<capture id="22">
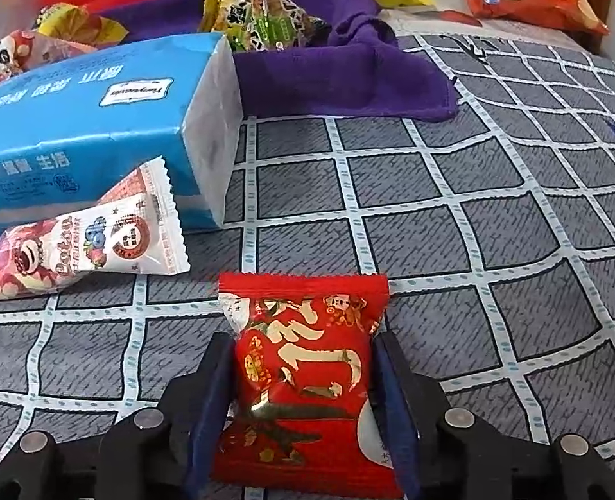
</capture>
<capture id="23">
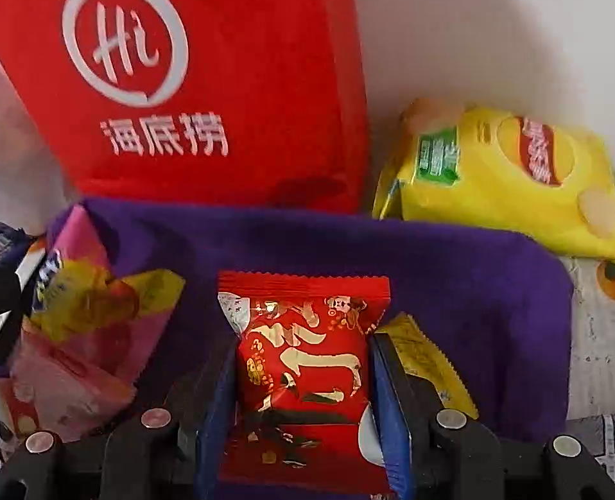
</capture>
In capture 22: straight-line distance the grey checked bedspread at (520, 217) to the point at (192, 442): 14.9 centimetres.
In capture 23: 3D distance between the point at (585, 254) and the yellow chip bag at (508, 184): 7.0 centimetres.
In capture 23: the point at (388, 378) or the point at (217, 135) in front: The point at (388, 378).
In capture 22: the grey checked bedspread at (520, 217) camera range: 15.1 centimetres.
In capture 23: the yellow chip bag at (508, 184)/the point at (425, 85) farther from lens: The point at (425, 85).
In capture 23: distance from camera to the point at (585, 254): 20.7 centimetres.
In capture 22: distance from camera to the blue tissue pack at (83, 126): 12.0 centimetres.
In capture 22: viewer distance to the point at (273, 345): 10.0 centimetres.
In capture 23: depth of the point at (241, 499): 16.4 centimetres.
